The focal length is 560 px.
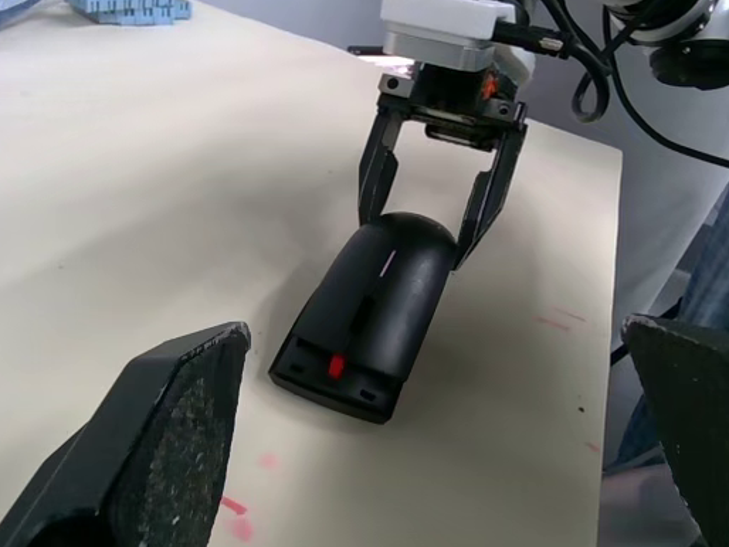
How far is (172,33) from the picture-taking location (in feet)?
2.216

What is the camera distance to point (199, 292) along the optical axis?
0.276 metres

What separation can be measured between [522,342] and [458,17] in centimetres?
16.5

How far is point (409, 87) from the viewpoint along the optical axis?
28.3cm

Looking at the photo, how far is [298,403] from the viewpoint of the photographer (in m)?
0.230

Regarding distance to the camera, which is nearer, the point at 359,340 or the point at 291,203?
the point at 359,340

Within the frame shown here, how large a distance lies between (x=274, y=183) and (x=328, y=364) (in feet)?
0.619

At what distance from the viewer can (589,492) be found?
0.715 feet

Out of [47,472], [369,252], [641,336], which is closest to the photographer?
[47,472]

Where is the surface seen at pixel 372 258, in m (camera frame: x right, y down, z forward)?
(0.004, -0.007, 0.266)

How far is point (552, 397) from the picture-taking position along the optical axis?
26.3 cm

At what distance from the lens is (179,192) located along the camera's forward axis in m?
0.352

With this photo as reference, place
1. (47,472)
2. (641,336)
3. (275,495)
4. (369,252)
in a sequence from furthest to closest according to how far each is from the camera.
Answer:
(369,252) > (275,495) > (641,336) > (47,472)

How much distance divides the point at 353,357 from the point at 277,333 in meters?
0.049

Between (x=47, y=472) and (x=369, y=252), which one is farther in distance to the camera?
(x=369, y=252)

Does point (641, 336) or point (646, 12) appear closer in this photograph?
point (641, 336)

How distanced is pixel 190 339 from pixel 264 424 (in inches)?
5.62

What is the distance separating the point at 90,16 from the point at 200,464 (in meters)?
0.708

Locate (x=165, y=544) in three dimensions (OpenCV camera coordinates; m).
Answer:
(-0.024, 0.033, 0.067)

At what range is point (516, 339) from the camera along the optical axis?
296mm

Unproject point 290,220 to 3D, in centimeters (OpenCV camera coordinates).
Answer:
(-4.6, -3.3, 34.9)

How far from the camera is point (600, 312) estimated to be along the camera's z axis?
1.096ft

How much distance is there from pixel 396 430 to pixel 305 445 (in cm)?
3.9
